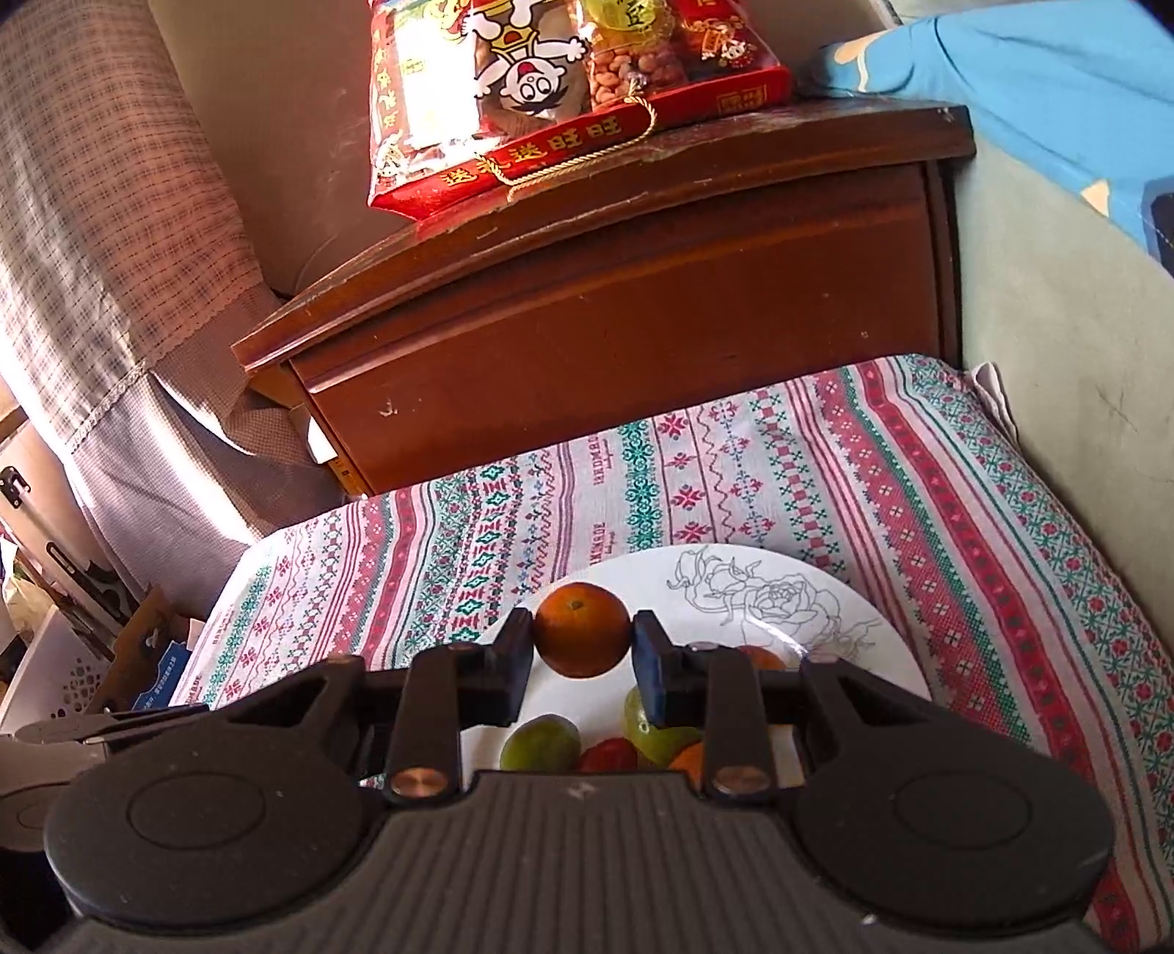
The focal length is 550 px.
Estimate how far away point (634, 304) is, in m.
0.300
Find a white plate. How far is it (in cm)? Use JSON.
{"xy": [723, 594], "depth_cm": 22.6}
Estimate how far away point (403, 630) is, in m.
0.291
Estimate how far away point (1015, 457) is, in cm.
21.4
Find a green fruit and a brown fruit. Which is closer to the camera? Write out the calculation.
Green fruit: pixel (548, 743), depth ≈ 18.1 cm
Brown fruit: pixel (580, 624), depth ≈ 12.8 cm
Compare the depths: 12.8 < 18.1
Closer to the camera: brown fruit
